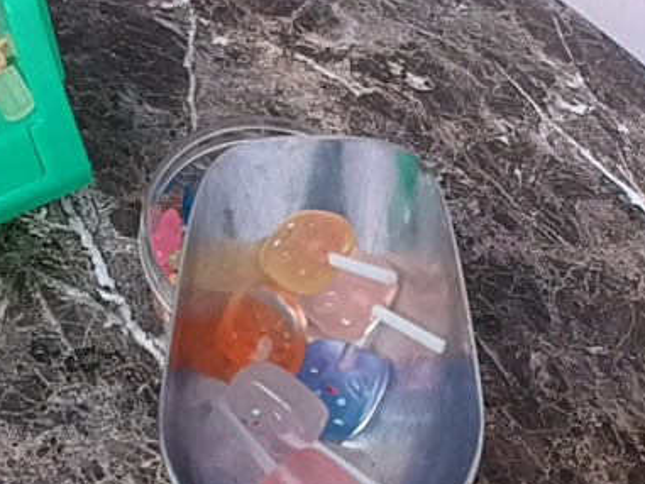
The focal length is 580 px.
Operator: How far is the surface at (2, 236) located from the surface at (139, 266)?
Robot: I get 6.5 cm.
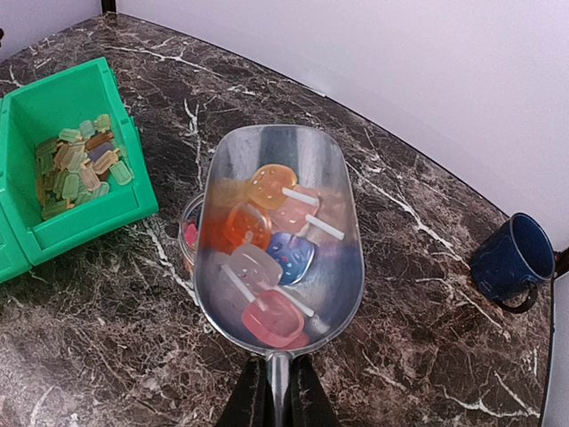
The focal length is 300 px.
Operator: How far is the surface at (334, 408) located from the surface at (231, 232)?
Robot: I get 20.3 cm.
